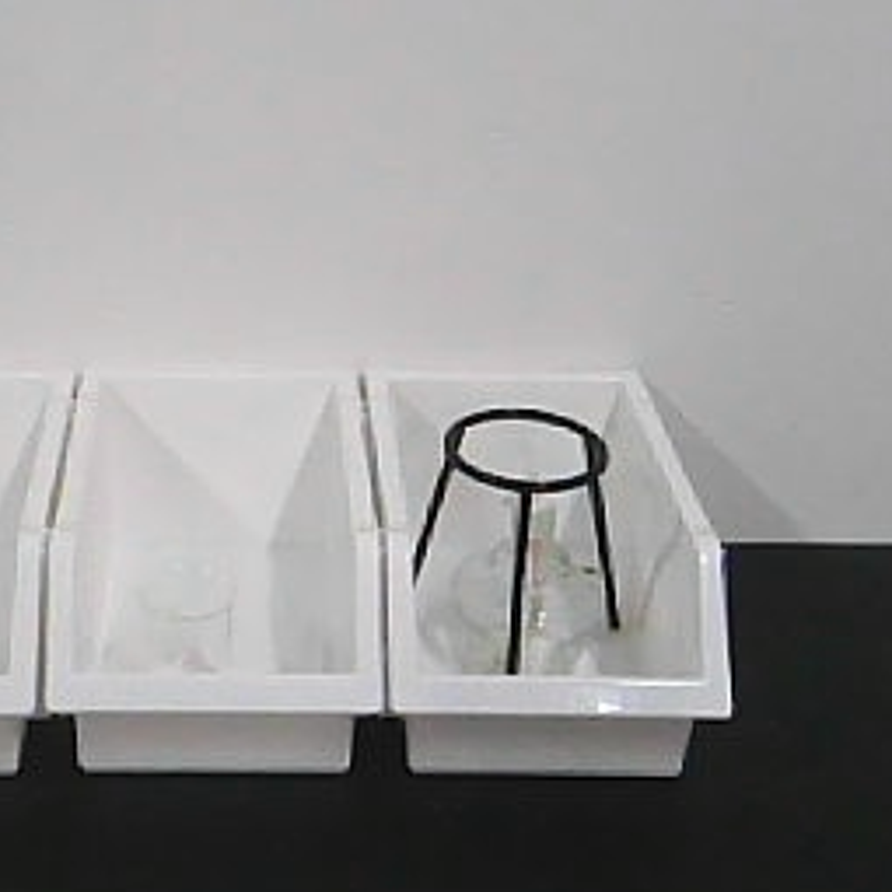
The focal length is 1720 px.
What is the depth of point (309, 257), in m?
0.941
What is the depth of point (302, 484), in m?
0.984
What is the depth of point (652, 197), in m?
0.924
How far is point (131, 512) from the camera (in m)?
0.991
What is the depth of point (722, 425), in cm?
97.9
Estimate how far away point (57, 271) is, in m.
0.947
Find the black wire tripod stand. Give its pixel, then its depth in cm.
(578, 480), 97.0 cm
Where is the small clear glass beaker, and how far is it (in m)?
(190, 606), 0.931 m
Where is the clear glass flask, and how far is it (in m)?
(564, 589), 0.900 m
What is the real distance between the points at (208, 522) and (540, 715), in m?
0.270
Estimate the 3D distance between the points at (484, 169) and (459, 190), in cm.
1.8
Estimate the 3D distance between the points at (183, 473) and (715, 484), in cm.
30.7
